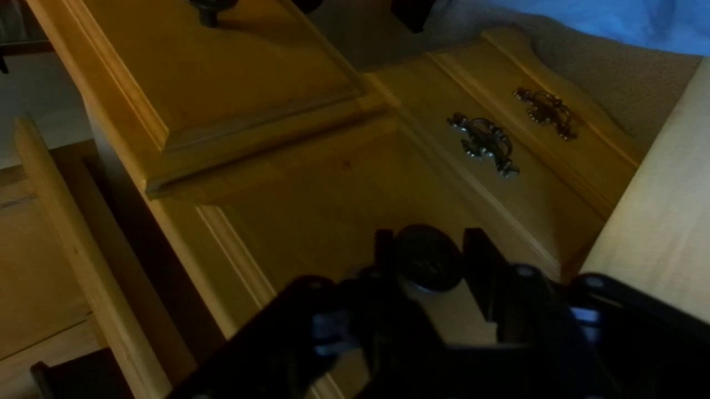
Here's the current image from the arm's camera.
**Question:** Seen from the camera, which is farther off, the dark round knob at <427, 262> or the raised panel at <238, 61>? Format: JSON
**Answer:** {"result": "raised panel"}

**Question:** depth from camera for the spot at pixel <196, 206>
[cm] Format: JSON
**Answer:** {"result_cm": 19.1}

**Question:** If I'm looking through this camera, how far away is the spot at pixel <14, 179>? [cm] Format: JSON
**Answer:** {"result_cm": 31.8}

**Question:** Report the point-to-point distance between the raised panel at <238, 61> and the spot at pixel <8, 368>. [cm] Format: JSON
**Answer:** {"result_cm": 52.7}

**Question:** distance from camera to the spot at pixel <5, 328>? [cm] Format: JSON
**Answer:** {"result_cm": 44.5}

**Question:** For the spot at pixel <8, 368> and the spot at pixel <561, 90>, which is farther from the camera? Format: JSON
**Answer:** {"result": "spot at pixel <561, 90>"}

